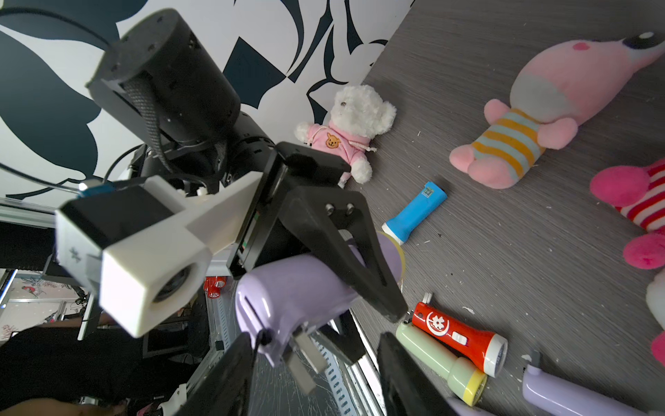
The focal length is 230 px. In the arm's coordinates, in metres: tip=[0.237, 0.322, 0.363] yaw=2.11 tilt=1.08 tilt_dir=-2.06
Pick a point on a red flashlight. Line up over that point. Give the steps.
Red flashlight: pixel (483, 345)
Going straight down, the gripper lands at: (493, 324)
Offset right in the picture ≈ -0.010 m
Offset up in the picture ≈ -0.022 m
Picture right, in the arm's axes = (cos(yaw), sin(yaw)) = (cos(2.11), sin(2.11)) = (-0.513, 0.858)
Picture up, in the arm's axes = (-sin(yaw), cos(yaw)) = (-0.858, -0.513)
Move = offset right × picture right + offset up × picture up = -0.010 × (-0.513, 0.858) + (-0.022) × (-0.858, -0.513) = (0.024, 0.003) m
Goal = tip + move = (0.237, 0.322) + (0.024, 0.003) = (0.261, 0.325) m
Length of the move = √(0.024² + 0.003²) = 0.024 m
Already lined up (within 0.02 m)? 0.024 ≥ 0.02, so no
